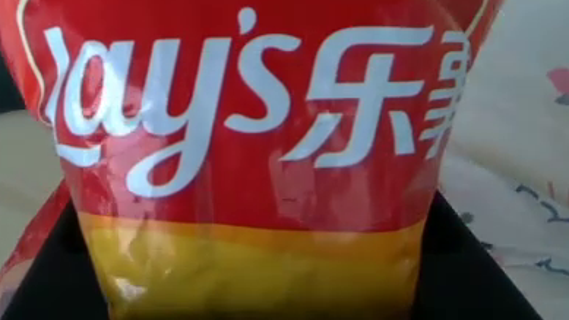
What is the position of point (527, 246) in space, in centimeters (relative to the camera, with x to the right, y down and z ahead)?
(12.1, 4.3, 26.6)

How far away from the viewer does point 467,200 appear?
0.925 ft

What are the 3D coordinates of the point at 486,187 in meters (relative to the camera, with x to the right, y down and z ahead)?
(0.109, 0.015, 0.284)

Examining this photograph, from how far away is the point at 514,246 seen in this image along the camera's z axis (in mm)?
268

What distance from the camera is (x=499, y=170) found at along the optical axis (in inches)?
11.13

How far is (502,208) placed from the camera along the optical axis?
279mm

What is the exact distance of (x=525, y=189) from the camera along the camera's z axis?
0.279m

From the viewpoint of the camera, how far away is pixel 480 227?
0.275m

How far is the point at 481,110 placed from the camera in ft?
0.893

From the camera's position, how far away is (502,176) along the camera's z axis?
283mm

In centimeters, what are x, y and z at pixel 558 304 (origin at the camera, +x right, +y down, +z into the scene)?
(12.4, 6.6, 24.5)

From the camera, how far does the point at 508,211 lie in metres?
0.278
